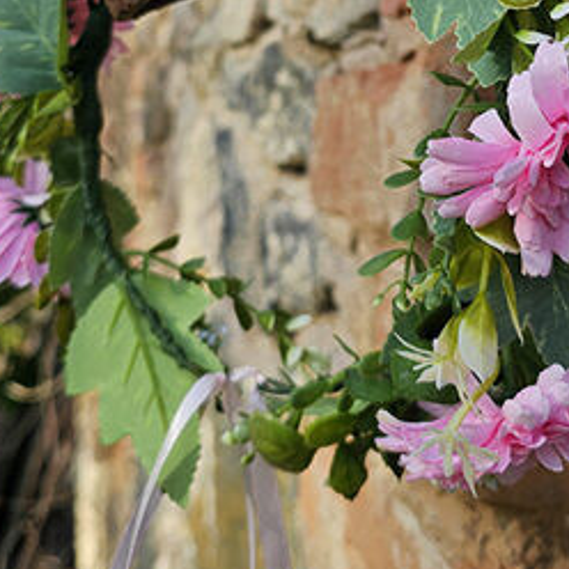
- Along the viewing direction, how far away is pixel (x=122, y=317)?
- Approx. 49.5cm.
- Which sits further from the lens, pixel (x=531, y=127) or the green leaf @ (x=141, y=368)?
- The green leaf @ (x=141, y=368).
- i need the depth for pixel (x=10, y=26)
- Approx. 50.2cm.
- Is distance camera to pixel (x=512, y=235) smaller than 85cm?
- Yep.
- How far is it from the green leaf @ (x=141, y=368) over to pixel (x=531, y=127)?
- Approx. 17.0cm.
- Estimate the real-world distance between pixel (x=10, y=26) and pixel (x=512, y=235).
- Approx. 18.7cm.
